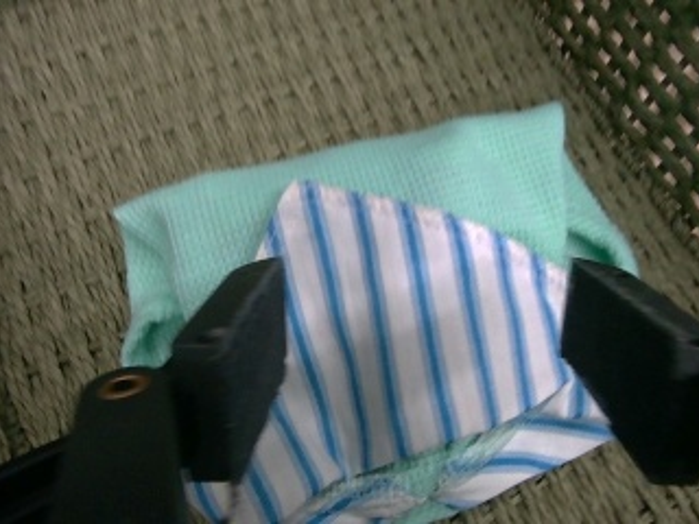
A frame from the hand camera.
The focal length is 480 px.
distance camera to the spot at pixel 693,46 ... 15 cm
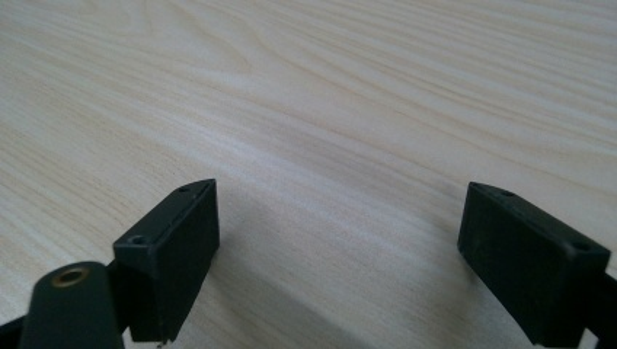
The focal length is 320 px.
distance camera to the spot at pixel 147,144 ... 12 cm
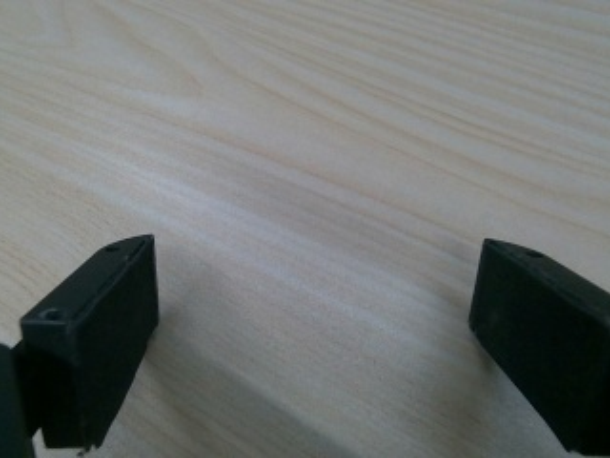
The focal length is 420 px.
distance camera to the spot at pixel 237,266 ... 11 cm
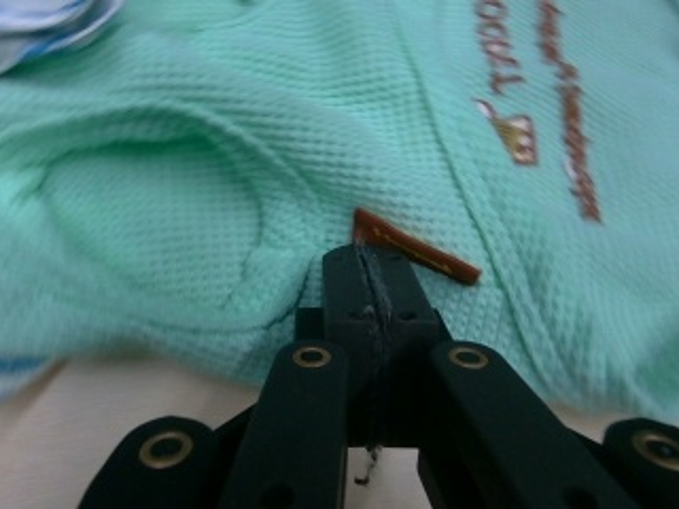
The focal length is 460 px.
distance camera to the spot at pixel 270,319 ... 9 cm
